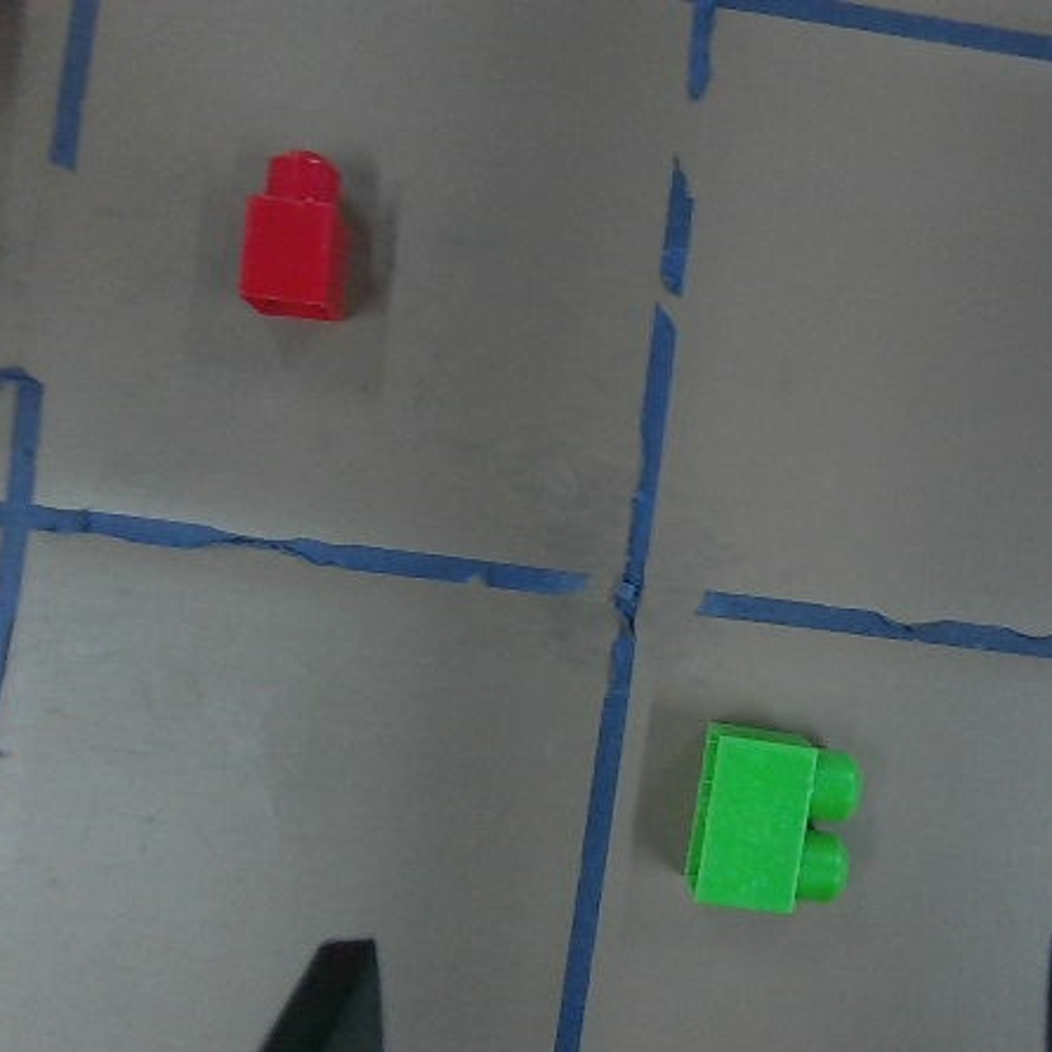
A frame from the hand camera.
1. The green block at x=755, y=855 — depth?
40.5 centimetres
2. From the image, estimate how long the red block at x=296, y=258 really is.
6.1 centimetres
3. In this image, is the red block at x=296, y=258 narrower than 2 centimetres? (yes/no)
no
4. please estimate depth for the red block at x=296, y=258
39.5 centimetres
